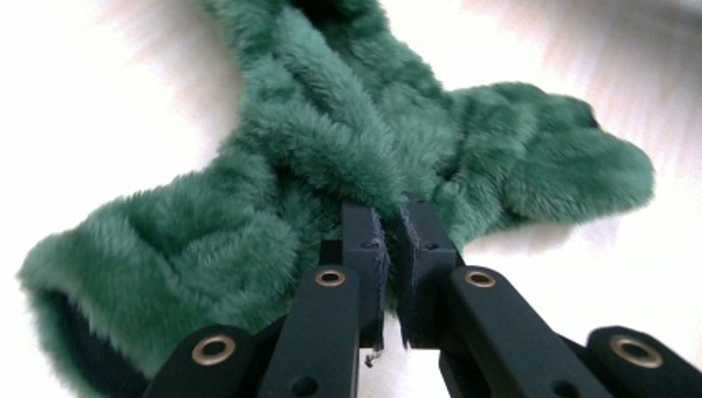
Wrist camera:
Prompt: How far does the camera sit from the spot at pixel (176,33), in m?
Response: 0.166 metres

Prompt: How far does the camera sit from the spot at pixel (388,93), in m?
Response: 0.159 metres

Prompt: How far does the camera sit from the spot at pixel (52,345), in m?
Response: 0.087 metres

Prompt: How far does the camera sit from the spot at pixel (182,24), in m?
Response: 0.169 metres

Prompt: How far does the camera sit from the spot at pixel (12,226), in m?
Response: 0.119 metres

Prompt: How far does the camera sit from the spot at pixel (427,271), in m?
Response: 0.081 metres

